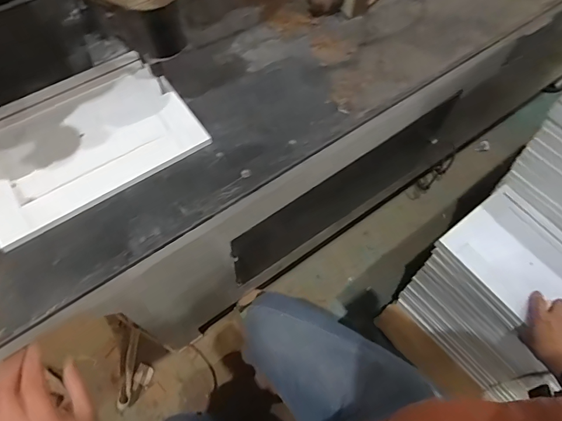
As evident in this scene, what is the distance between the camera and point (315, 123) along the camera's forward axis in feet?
1.894

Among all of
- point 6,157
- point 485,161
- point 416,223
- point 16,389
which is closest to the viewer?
point 16,389

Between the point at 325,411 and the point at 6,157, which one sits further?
the point at 325,411

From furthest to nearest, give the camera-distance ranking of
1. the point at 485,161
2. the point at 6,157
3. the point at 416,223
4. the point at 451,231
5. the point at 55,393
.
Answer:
the point at 485,161 → the point at 416,223 → the point at 55,393 → the point at 451,231 → the point at 6,157

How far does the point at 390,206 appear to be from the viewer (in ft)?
4.559

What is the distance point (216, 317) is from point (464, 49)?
89.7cm

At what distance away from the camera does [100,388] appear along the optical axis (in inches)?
42.19

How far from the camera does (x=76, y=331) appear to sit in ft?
3.540

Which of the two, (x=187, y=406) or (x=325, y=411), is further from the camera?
(x=187, y=406)

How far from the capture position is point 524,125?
135.4cm

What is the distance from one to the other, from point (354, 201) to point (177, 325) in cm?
68.0

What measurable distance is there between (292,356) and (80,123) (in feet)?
1.567

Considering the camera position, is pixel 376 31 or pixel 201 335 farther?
pixel 201 335

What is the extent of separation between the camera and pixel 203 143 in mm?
538

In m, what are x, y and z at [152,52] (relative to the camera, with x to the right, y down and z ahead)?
(-0.161, -0.198, 0.486)

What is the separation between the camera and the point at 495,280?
74.6cm

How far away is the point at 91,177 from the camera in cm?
51.0

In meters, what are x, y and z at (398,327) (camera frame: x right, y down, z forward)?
(0.315, 0.313, 1.053)

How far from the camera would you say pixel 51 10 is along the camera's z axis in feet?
2.359

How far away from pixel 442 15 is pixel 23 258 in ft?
2.487

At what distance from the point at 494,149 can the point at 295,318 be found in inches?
47.04

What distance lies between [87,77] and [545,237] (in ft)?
2.896

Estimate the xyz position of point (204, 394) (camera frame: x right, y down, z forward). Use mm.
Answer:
(-215, 517, 1096)
